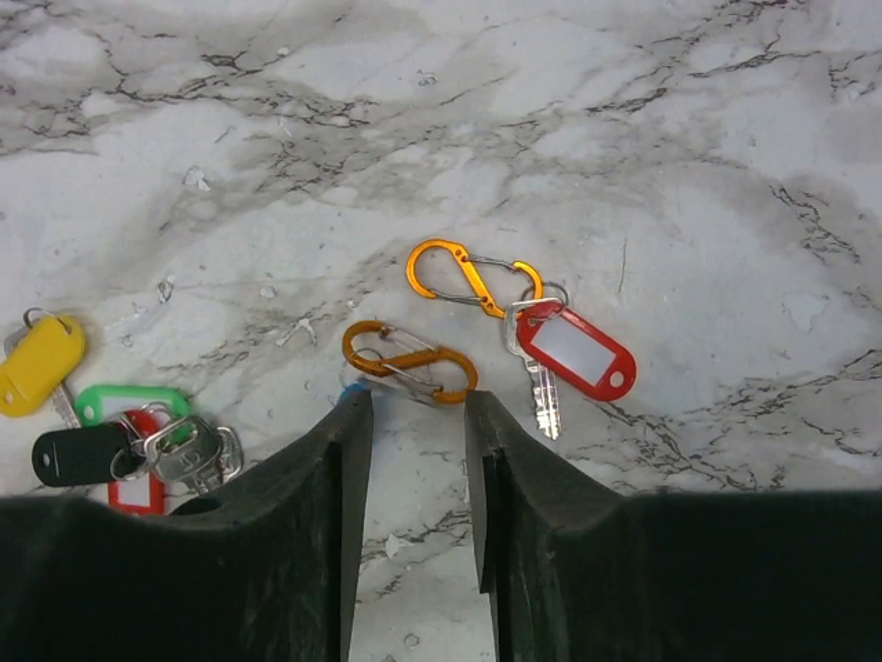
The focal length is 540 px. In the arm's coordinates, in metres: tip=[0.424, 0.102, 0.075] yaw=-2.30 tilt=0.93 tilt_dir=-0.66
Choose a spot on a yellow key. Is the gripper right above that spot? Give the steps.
Yellow key: pixel (39, 362)
Spot straight below the gripper: (435, 388)
Gap right in the image ≈ -0.153 m
Gap up in the image ≈ 0.011 m
Image right, in the arm's axes = (cos(yaw), sin(yaw)) = (cos(-2.30), sin(-2.30)) = (-0.666, -0.746)
Image up, in the arm's axes = (-sin(yaw), cos(yaw)) = (0.746, -0.666)
Move = gap right × image right + gap up × image up = -0.153 × (-0.666, -0.746) + 0.011 × (0.746, -0.666) = (0.110, 0.107) m
New position = tip + move = (0.424, 0.102) + (0.110, 0.107) = (0.534, 0.209) m
Length of the move = √(0.110² + 0.107²) = 0.153 m
Lined up (within 0.02 m)? 0.153 ≥ 0.02, so no
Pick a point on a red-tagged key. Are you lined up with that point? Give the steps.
Red-tagged key: pixel (572, 352)
Spot straight below the gripper: (435, 388)
Gap right in the image ≈ 0.051 m
Gap up in the image ≈ 0.013 m
Image right, in the arm's axes = (cos(yaw), sin(yaw)) = (cos(-2.30), sin(-2.30)) = (-0.666, -0.746)
Image up, in the arm's axes = (-sin(yaw), cos(yaw)) = (0.746, -0.666)
Move = gap right × image right + gap up × image up = 0.051 × (-0.666, -0.746) + 0.013 × (0.746, -0.666) = (-0.024, -0.047) m
New position = tip + move = (0.424, 0.102) + (-0.024, -0.047) = (0.400, 0.055) m
Length of the move = √((-0.024)² + (-0.047)²) = 0.053 m
Lined up (within 0.02 m)? 0.053 ≥ 0.02, so no
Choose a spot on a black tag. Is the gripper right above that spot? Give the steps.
Black tag: pixel (83, 453)
Spot straight below the gripper: (435, 388)
Gap right in the image ≈ -0.134 m
Gap up in the image ≈ -0.024 m
Image right, in the arm's axes = (cos(yaw), sin(yaw)) = (cos(-2.30), sin(-2.30)) = (-0.666, -0.746)
Image up, in the arm's axes = (-sin(yaw), cos(yaw)) = (0.746, -0.666)
Move = gap right × image right + gap up × image up = -0.134 × (-0.666, -0.746) + (-0.024) × (0.746, -0.666) = (0.071, 0.116) m
New position = tip + move = (0.424, 0.102) + (0.071, 0.116) = (0.495, 0.218) m
Length of the move = √(0.071² + 0.116²) = 0.136 m
Lined up (within 0.02 m)? 0.136 ≥ 0.02, so no
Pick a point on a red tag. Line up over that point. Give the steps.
Red tag: pixel (131, 486)
Spot straight below the gripper: (435, 388)
Gap right in the image ≈ -0.119 m
Gap up in the image ≈ -0.038 m
Image right, in the arm's axes = (cos(yaw), sin(yaw)) = (cos(-2.30), sin(-2.30)) = (-0.666, -0.746)
Image up, in the arm's axes = (-sin(yaw), cos(yaw)) = (0.746, -0.666)
Move = gap right × image right + gap up × image up = -0.119 × (-0.666, -0.746) + (-0.038) × (0.746, -0.666) = (0.051, 0.114) m
New position = tip + move = (0.424, 0.102) + (0.051, 0.114) = (0.475, 0.216) m
Length of the move = √(0.051² + 0.114²) = 0.125 m
Lined up to begin with (within 0.02 m)? 0.125 ≥ 0.02, so no
